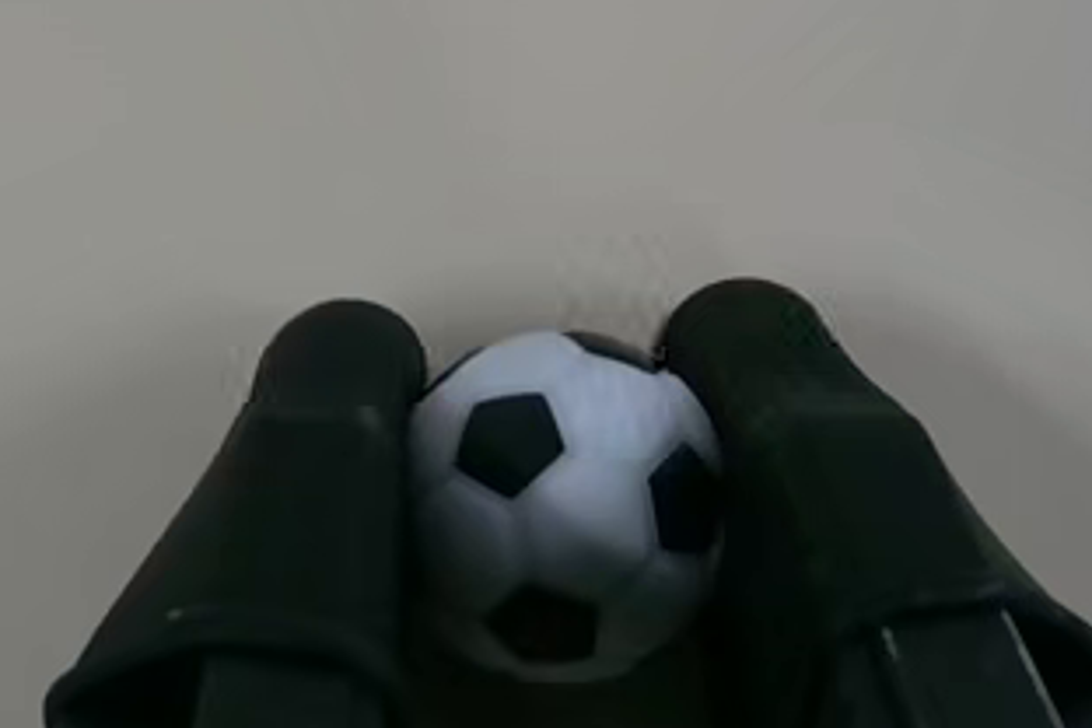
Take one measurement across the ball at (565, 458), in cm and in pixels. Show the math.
Actual span: about 2.0 cm
Endpoints: (565, 334), (565, 680)
Apparent span = 680 - 334 = 346 px
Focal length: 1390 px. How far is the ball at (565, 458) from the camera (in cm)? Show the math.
Distance from the camera = focal length * actual span / apparent span = 1390 * 2.0 / 346 = 8.0 cm
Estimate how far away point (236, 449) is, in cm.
7.2
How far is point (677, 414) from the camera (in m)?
0.08
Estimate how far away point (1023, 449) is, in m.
0.10
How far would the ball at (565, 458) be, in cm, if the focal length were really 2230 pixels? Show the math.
Distance from the camera = focal length * actual span / apparent span = 2230 * 2.0 / 346 = 12.9 cm
